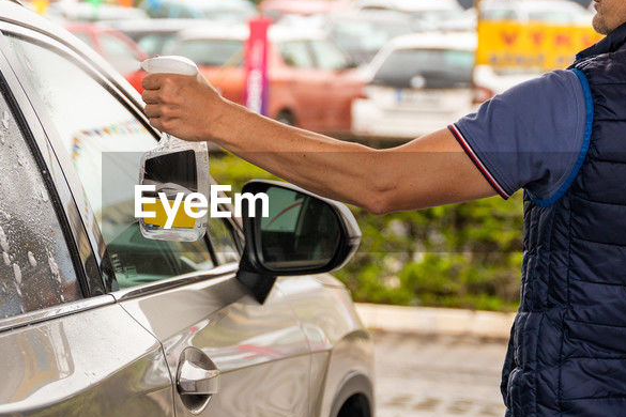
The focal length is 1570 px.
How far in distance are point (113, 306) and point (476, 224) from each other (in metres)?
8.79

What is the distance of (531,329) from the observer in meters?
2.48

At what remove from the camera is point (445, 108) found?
17735mm

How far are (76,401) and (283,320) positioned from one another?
49.7 inches

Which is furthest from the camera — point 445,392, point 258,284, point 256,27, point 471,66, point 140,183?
point 471,66

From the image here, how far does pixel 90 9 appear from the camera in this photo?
32808 mm

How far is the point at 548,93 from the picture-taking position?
2.42 m

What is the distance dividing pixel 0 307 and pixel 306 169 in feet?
1.90

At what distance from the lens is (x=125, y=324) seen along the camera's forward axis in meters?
2.53

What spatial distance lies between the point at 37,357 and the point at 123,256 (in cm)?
66

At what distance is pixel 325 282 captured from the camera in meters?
3.97

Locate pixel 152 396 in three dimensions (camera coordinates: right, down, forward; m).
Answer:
(-0.25, 0.30, 2.46)

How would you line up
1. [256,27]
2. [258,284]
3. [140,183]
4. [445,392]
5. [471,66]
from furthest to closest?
[471,66] → [256,27] → [445,392] → [258,284] → [140,183]

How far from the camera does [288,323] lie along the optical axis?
134 inches

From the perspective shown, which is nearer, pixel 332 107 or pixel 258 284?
pixel 258 284

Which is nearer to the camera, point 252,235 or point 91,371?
point 91,371

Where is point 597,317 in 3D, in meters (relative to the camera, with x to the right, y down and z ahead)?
(0.44, 0.17, 2.41)

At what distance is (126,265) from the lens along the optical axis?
278cm

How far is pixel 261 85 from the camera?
15368 millimetres

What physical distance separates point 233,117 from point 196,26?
19346 millimetres

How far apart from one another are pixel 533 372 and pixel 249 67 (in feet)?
43.4

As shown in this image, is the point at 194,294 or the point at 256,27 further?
the point at 256,27

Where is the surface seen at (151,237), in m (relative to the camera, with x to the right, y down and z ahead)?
(-0.30, 0.06, 2.95)
